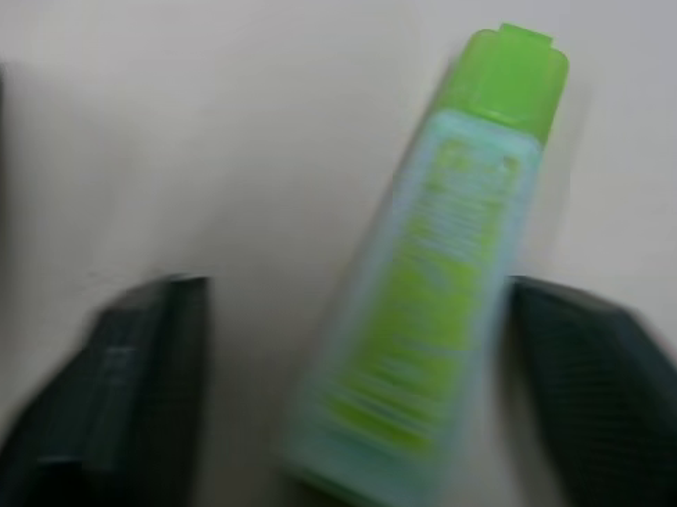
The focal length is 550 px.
Input: Is it more than 230 mm from the camera to the highlighter at pixel (434, 283)? (Y/N)
Output: N
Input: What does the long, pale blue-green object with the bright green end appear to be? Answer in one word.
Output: Highlighter
Input: Which is closer: the surface at (426, 103), the surface at (32, 281)?
Output: surface at (32, 281)
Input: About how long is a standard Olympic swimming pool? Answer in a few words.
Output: 50 metres long
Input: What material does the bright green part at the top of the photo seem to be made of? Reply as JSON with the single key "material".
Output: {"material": "plastic"}
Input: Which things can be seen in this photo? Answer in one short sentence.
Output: A green-capped highlighter and two dark gripper fingers are seen over a pale surface.
